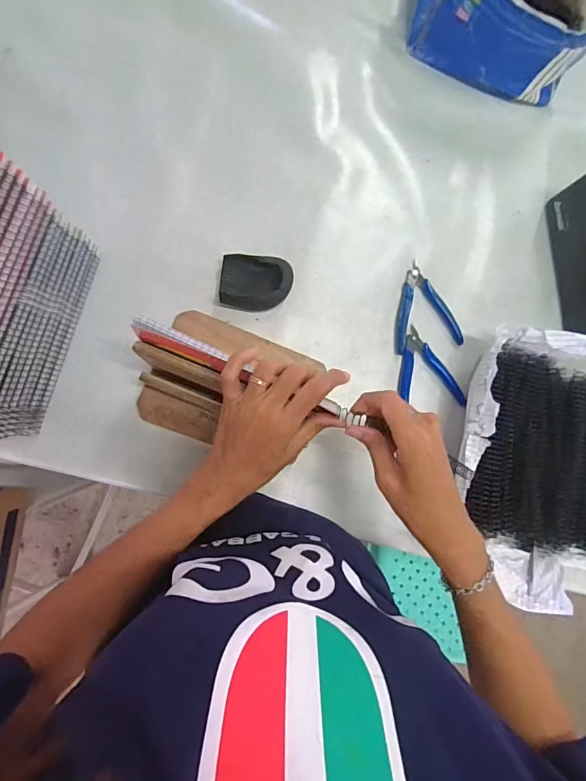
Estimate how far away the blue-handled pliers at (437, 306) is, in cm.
57.1
